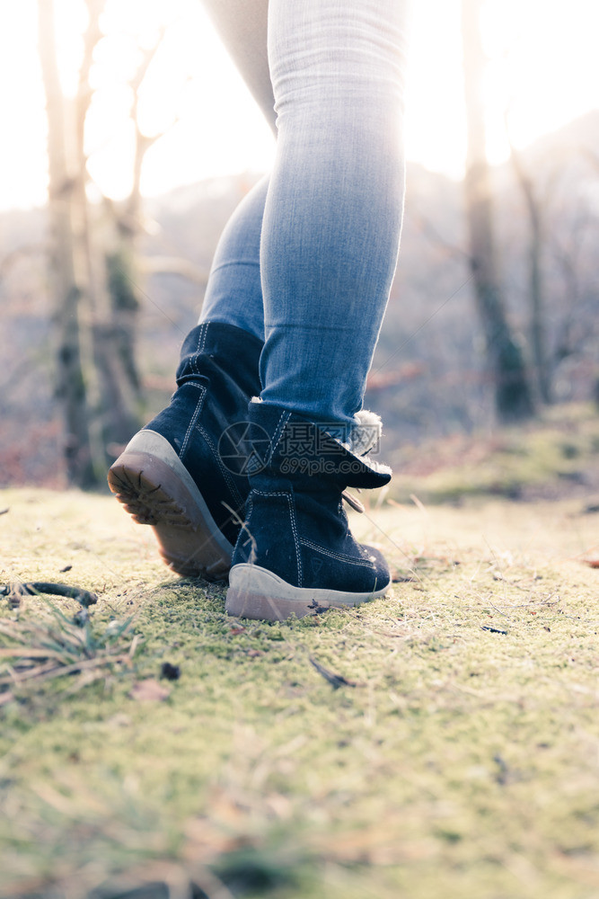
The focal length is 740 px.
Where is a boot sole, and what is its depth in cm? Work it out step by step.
Location: (282, 595)
Opposite edges: (226, 591), (383, 595)
Apparent size = sqrt((383 - 226)^2 + (595 - 591)^2) = 157 px
Physical size: about 14.4 cm
Depth = focal length * physical size / apparent size = 740 * 14.4 / 157 = 67.9 cm
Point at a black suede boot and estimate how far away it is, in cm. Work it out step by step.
Location: (196, 453)
Opposite edges: (172, 568), (221, 324)
Apparent size = sqrt((221 - 172)^2 + (568 - 324)^2) = 249 px
Physical size: about 26.7 cm
Depth = focal length * physical size / apparent size = 740 * 26.7 / 249 = 79.3 cm
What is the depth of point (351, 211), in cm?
65.9
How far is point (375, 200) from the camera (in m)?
0.667
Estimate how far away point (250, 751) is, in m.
0.462
